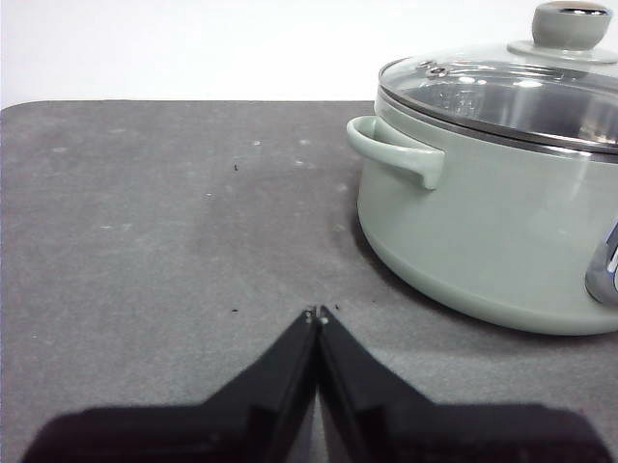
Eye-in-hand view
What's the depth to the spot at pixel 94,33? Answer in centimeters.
66.2
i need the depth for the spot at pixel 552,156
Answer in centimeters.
22.1
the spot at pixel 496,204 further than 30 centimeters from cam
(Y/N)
N
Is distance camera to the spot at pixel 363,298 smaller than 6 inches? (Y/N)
N
